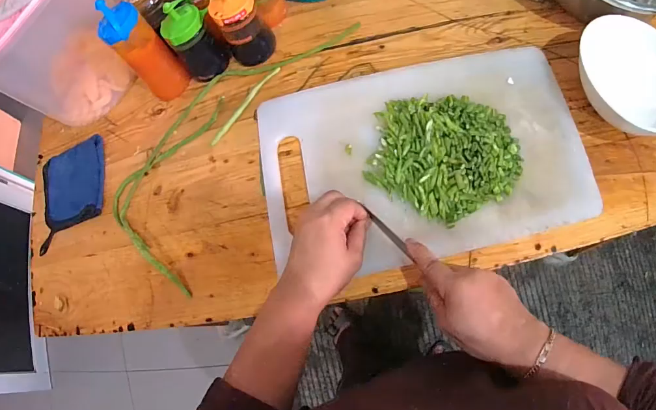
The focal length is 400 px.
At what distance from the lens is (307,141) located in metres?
0.502

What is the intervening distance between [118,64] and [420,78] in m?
0.505

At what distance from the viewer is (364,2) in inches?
21.74

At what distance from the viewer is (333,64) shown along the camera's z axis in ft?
1.744

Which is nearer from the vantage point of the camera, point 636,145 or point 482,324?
point 482,324

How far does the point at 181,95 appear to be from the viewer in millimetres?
566

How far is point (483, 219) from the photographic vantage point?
427 mm

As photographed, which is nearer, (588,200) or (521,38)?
(588,200)

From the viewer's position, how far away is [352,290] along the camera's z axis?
448mm

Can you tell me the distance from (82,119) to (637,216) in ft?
2.825

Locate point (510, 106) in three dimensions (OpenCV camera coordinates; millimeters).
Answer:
(225, -126, 453)

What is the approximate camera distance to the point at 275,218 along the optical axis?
18.93 inches

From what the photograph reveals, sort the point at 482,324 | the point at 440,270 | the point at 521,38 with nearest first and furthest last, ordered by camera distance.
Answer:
the point at 482,324 → the point at 440,270 → the point at 521,38

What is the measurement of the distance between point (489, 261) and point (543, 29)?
0.353 metres

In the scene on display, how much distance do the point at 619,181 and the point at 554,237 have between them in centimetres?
12.5

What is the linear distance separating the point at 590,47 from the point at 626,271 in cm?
106.1

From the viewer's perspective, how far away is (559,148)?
0.422 metres

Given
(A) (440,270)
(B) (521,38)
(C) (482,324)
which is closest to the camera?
(C) (482,324)

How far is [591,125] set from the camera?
1.440 ft

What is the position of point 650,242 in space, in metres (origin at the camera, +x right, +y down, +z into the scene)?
(1.104, 0.130, 1.051)

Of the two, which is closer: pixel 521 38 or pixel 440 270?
pixel 440 270

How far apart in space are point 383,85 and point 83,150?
0.486 metres

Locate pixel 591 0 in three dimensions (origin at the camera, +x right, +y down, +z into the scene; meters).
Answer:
(0.363, -0.298, 0.424)
